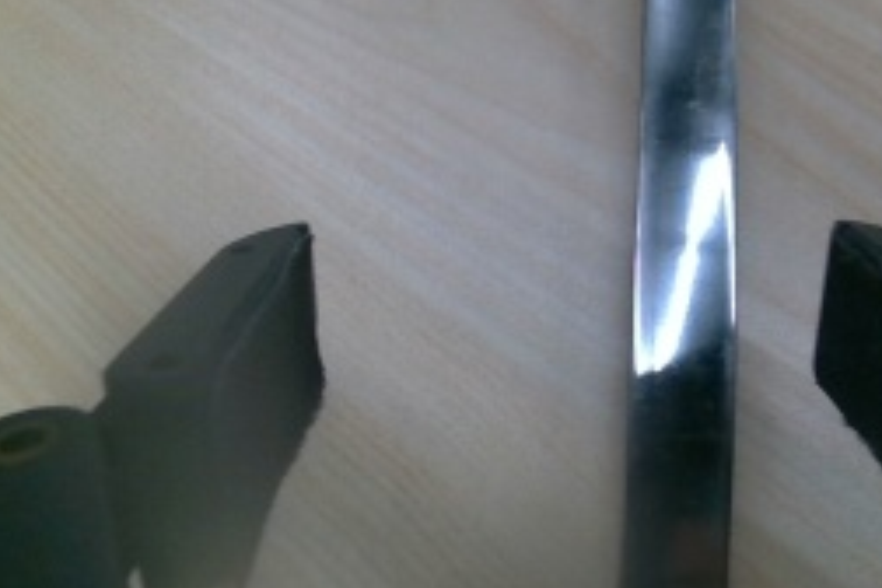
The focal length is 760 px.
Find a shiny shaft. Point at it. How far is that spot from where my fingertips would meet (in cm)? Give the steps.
Where the fingertips would meet: pixel (559, 267), depth ≈ 11.2 cm
Shiny shaft: pixel (677, 509), depth ≈ 12.2 cm
Forward = object depth − fingertip depth = 12.2 − 11.2 = 1.0 cm
Right of the fingertips ≈ 2.0 cm
Down from the fingertips ≈ 4.0 cm
Distance = √(forward² + right² + down²) = √(1.0² + 2.0² + 4.0²) = 4.6 cm
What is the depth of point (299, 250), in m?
0.093
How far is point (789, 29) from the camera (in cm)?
15.1
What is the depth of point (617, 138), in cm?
14.7
